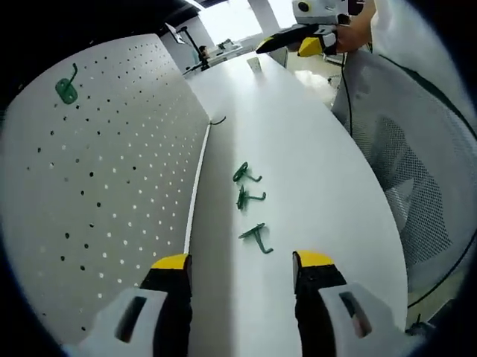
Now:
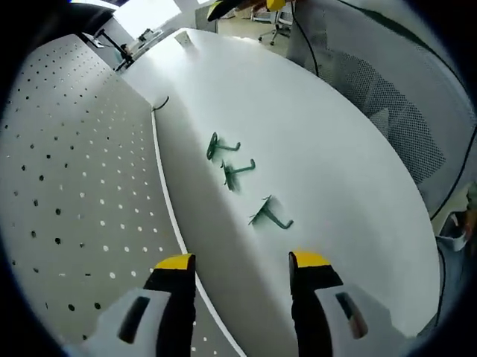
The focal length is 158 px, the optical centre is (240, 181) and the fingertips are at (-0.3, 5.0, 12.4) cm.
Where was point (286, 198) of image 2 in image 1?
[276, 229]
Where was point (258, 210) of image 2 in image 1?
[250, 230]
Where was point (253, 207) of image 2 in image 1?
[249, 227]
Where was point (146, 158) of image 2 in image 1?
[189, 162]
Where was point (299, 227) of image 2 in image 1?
[275, 256]
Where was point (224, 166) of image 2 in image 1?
[242, 191]
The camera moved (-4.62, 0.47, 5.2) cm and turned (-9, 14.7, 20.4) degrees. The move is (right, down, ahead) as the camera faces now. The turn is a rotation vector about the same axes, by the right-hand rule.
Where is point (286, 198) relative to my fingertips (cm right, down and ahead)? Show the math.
Same point in image 1: (276, 229)
Lens distortion: small
Without the rotation = (276, 229) rotated by (9, -14.7, -20.4) degrees = (244, 195)
Shift in x = 244 - 286 = -42 px
Pixels from centre = 244 - 240 = 4 px
Depth = (focal length × move right - pixels from centre × move ahead) / shift = (158 × (-4.62) - 4 × 5.2) / (-42) = (-729.96 - 20.8) / (-42) = -750.76 / (-42) = 17.9 cm
Right of the camera = (x - centre x) × depth / focal length = (286 - 240) × 17.9 / 158 = 5.2 cm
Down from the camera = (y - centre y) × depth / focal length = (198 - 181) × 17.9 / 158 = 1.9 cm
Offset = (right, down, depth) - fingertips = (5.2, 1.9, 17.9) - (-0.3, 5.0, 12.4) = (5.5, -3.1, 5.5) cm
Between the fingers? no
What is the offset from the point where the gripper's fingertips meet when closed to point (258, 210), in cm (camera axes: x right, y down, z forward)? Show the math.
Same point in image 1: (250, 230)
Lens distortion: small
Without the rotation = (250, 230) rotated by (9, -14.7, -20.4) degrees = (222, 205)
Shift in x = 222 - 258 = -36 px
Pixels from centre = 222 - 240 = -18 px
Depth = (focal length × move right - pixels from centre × move ahead) / shift = (158 × (-4.62) - (-18) × 5.2) / (-36) = (-729.96 - (-93.6)) / (-36) = -636.36 / (-36) = 17.7 cm
Right of the camera = (x - centre x) × depth / focal length = (258 - 240) × 17.7 / 158 = 2.0 cm
Down from the camera = (y - centre y) × depth / focal length = (210 - 181) × 17.7 / 158 = 3.2 cm
Offset = (right, down, depth) - fingertips = (2.0, 3.2, 17.7) - (-0.3, 5.0, 12.4) = (2.3, -1.8, 5.3) cm
Between the fingers? no
